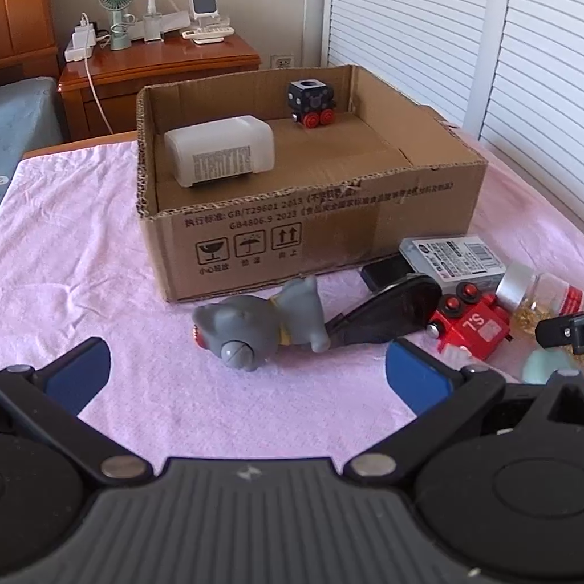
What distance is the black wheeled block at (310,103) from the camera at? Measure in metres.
0.435 metres
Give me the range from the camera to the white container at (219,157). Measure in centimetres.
34.1 centimetres
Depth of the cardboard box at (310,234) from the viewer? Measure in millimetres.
275 millimetres
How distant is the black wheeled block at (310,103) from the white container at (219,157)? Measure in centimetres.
15.3 centimetres
